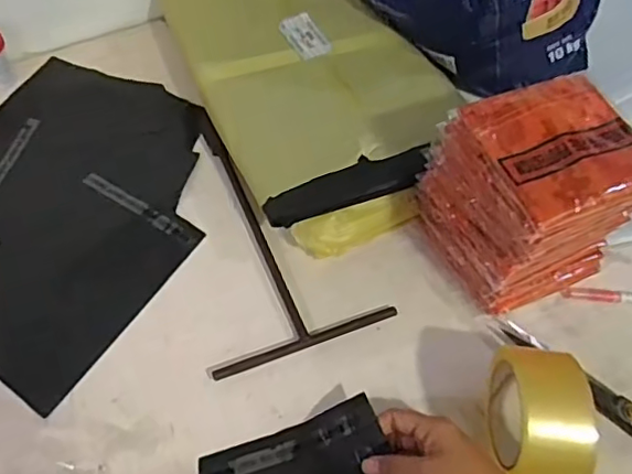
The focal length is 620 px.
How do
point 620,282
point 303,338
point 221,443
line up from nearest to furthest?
point 221,443
point 303,338
point 620,282

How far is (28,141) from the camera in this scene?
69.9 cm

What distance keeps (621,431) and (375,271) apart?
0.244 m

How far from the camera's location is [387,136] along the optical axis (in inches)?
25.21

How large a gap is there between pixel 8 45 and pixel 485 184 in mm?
610

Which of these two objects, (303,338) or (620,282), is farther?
(620,282)

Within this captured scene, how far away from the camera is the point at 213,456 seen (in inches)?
20.93

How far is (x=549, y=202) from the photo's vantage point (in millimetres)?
487

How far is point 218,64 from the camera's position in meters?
0.700

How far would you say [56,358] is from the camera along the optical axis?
1.882 ft

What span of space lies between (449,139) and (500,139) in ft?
0.146

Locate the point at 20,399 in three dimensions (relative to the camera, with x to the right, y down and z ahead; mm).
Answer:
(-267, 146, 544)

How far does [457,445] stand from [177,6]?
58.3 centimetres

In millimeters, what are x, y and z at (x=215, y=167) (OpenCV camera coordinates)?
(-114, -79, 686)

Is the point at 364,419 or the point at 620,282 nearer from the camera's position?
the point at 364,419

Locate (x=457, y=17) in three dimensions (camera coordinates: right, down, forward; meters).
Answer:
(0.149, -0.235, 0.663)

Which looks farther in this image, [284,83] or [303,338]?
[284,83]

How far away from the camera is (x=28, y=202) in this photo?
65.7 centimetres

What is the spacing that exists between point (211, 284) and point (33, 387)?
0.614 feet

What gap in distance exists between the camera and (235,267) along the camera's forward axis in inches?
24.52

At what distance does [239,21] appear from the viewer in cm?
73.0

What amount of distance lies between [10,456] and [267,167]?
0.352 meters

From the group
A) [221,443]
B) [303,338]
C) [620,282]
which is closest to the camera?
[221,443]
